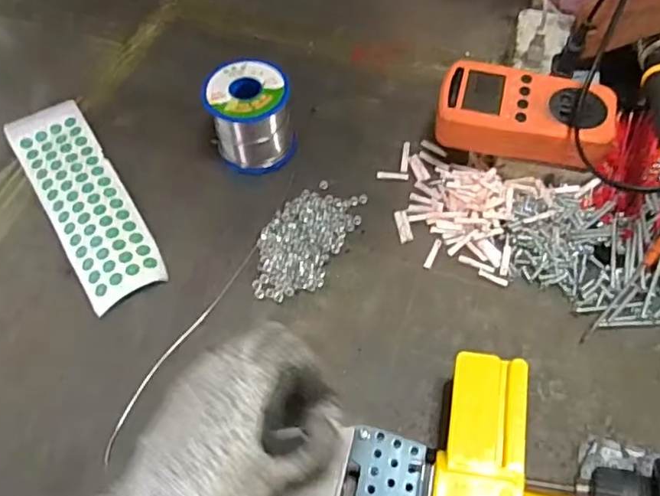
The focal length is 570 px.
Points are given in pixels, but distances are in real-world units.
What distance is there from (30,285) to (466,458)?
32.8 centimetres

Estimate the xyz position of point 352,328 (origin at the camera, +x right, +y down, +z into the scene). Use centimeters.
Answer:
(1.6, 5.8, 40.5)

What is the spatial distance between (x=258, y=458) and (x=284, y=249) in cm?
18.7

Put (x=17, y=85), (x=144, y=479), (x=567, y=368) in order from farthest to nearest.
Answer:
(x=17, y=85)
(x=567, y=368)
(x=144, y=479)

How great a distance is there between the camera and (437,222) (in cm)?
43.7

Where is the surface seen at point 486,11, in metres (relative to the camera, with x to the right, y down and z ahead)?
(0.163, -0.245, 0.588)

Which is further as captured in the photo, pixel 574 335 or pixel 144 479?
pixel 574 335

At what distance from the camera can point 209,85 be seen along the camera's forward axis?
1.456 feet

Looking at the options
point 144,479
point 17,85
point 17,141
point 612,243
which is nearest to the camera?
point 144,479

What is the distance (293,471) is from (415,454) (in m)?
0.081

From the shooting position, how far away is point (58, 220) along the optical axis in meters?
0.450

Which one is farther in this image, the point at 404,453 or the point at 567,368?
the point at 567,368

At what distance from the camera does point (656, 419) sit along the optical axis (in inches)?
14.31

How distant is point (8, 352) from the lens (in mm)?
402

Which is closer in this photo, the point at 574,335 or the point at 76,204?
the point at 574,335

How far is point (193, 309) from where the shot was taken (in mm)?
412

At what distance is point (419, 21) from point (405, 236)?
0.274 m

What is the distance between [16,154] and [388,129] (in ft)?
1.025

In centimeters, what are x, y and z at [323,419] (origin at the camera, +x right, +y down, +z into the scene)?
(-0.3, 9.0, 29.6)

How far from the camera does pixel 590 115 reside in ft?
1.346

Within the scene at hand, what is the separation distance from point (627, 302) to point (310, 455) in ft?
0.843

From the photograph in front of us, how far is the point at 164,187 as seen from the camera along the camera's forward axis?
1.548ft

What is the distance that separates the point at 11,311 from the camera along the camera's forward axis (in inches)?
16.38
